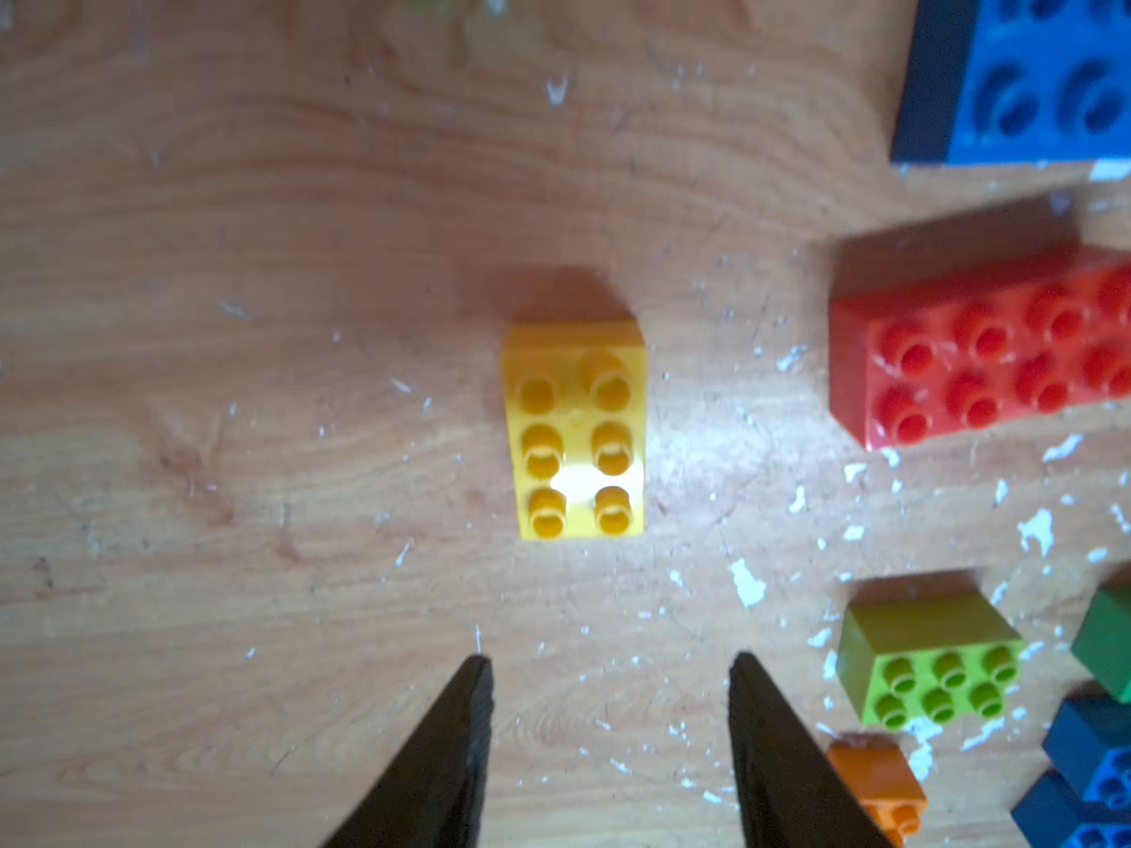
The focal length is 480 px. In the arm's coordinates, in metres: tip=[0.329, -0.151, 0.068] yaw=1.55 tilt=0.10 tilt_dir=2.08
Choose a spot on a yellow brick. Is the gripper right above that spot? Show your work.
Yellow brick: pixel (576, 369)
Going straight down, the gripper lands at: (593, 516)
Gap right in the image ≈ -0.004 m
Gap up in the image ≈ 0.051 m
Image right, in the arm's axes = (cos(yaw), sin(yaw)) = (cos(1.55), sin(1.55)) = (0.021, 1.000)
Image up, in the arm's axes = (-sin(yaw), cos(yaw)) = (-1.000, 0.021)
Move = gap right × image right + gap up × image up = -0.004 × (0.021, 1.000) + 0.051 × (-1.000, 0.021) = (-0.051, -0.003) m
Target = tip + move = (0.329, -0.151) + (-0.051, -0.003) = (0.278, -0.154) m
Distance to move = √((-0.051)² + (-0.003)²) = 0.051 m
Lined up (within 0.02 m)? 0.051 ≥ 0.02, so no
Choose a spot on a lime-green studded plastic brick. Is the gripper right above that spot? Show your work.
Lime-green studded plastic brick: pixel (924, 655)
Going straight down, the gripper lands at: (593, 516)
Gap right in the image ≈ 0.104 m
Gap up in the image ≈ -0.043 m
Image right, in the arm's axes = (cos(yaw), sin(yaw)) = (cos(1.55), sin(1.55)) = (0.021, 1.000)
Image up, in the arm's axes = (-sin(yaw), cos(yaw)) = (-1.000, 0.021)
Move = gap right × image right + gap up × image up = 0.104 × (0.021, 1.000) + (-0.043) × (-1.000, 0.021) = (0.045, 0.103) m
Target = tip + move = (0.329, -0.151) + (0.045, 0.103) = (0.374, -0.048) m
Distance to move = √(0.045² + 0.103²) = 0.112 m
Lined up (within 0.02 m)? 0.112 ≥ 0.02, so no
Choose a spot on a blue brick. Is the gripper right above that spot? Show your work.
Blue brick: pixel (1038, 80)
Going straight down, the gripper lands at: (593, 516)
Gap right in the image ≈ 0.081 m
Gap up in the image ≈ 0.101 m
Image right, in the arm's axes = (cos(yaw), sin(yaw)) = (cos(1.55), sin(1.55)) = (0.021, 1.000)
Image up, in the arm's axes = (-sin(yaw), cos(yaw)) = (-1.000, 0.021)
Move = gap right × image right + gap up × image up = 0.081 × (0.021, 1.000) + 0.101 × (-1.000, 0.021) = (-0.099, 0.083) m
Target = tip + move = (0.329, -0.151) + (-0.099, 0.083) = (0.230, -0.068) m
Distance to move = √((-0.099)² + 0.083²) = 0.129 m
Lined up (within 0.02 m)? 0.129 ≥ 0.02, so no
